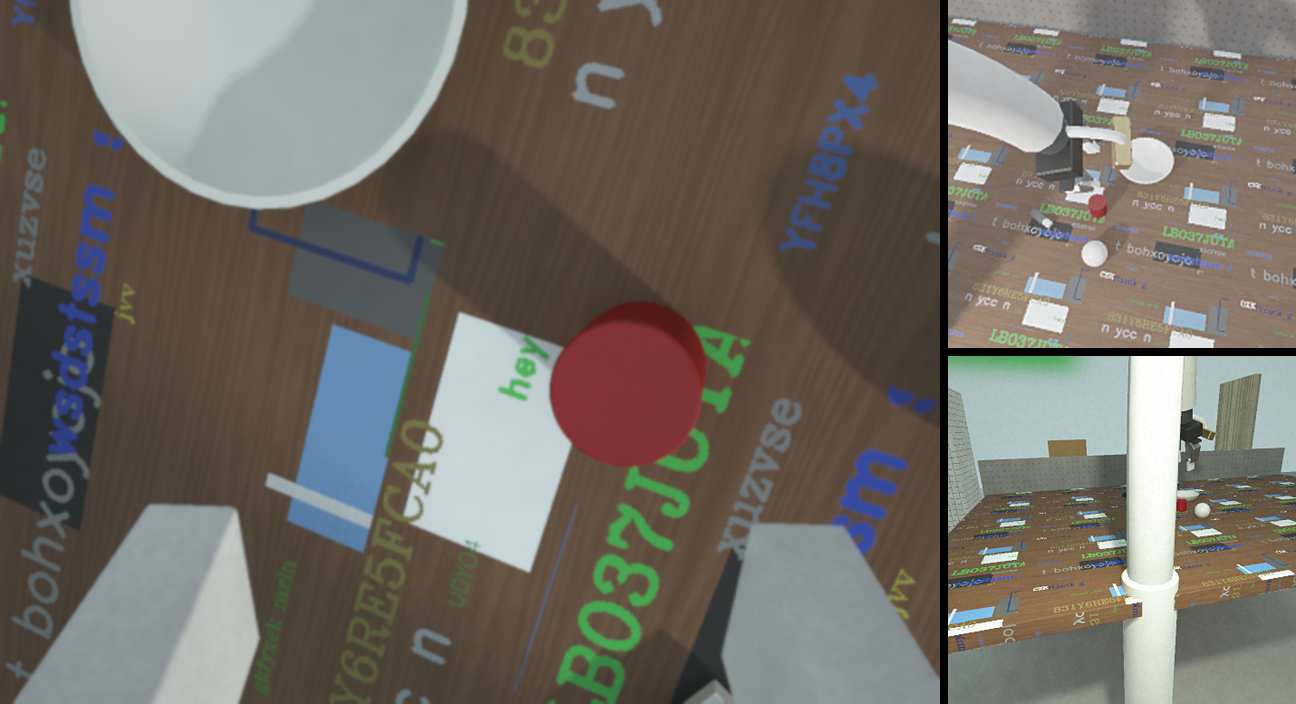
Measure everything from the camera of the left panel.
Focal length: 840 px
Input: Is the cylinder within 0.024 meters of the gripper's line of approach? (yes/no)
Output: no
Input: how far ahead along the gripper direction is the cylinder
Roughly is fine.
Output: 0.09 meters
